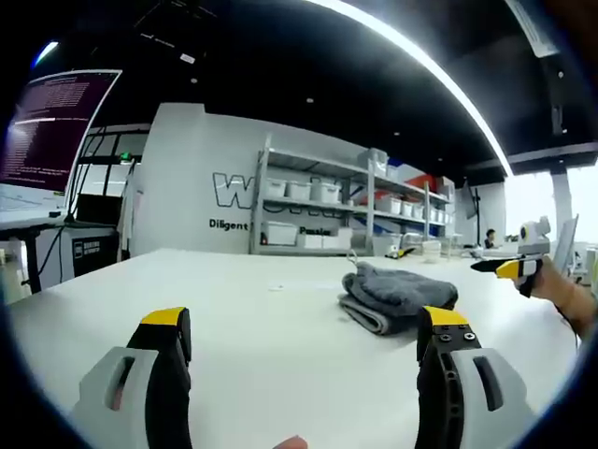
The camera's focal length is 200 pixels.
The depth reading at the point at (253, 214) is 2.6 metres.
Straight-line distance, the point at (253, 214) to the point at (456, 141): 3.8 metres.
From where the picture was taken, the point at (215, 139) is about 2.5 metres away.
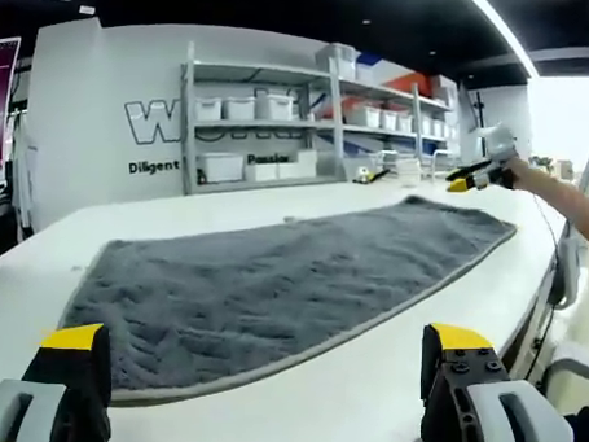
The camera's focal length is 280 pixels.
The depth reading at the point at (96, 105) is 2.0 metres.
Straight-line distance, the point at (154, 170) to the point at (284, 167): 1.3 metres.
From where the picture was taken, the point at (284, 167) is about 2.7 metres away.
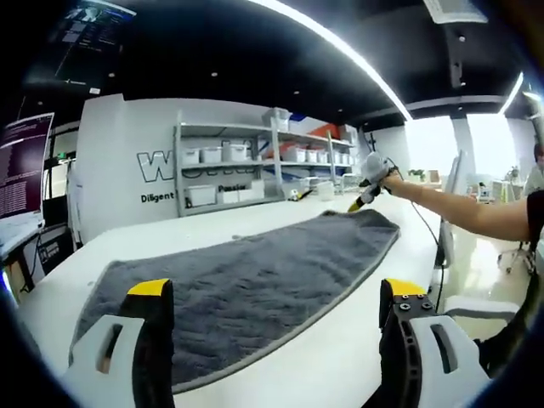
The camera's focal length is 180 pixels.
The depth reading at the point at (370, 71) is 2.0 metres.
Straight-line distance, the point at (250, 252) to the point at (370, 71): 3.2 metres.
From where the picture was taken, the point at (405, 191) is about 0.4 metres away.
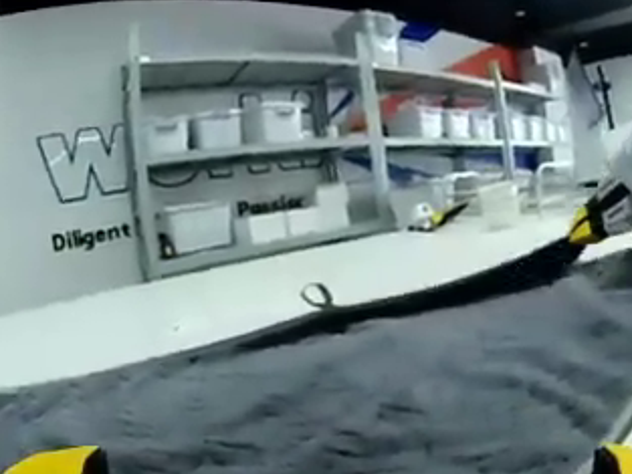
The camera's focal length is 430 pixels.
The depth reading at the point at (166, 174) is 2.7 metres.
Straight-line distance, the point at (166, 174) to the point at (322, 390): 2.7 metres.
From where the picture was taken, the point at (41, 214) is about 2.3 metres away.
